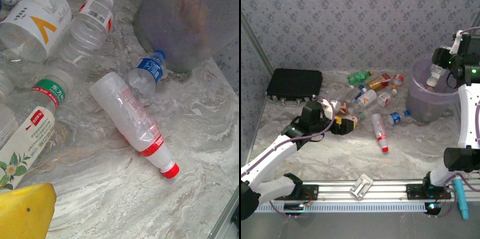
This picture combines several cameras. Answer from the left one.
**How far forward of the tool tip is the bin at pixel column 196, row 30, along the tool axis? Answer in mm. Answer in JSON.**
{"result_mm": 345}

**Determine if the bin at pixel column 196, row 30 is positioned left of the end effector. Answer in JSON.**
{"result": false}

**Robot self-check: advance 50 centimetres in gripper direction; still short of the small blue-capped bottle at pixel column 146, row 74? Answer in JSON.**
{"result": false}

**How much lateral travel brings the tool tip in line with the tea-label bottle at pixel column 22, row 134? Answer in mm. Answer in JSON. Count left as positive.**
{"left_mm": 135}

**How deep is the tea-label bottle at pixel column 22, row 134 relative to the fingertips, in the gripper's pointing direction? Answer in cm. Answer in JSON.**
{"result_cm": 10.5}

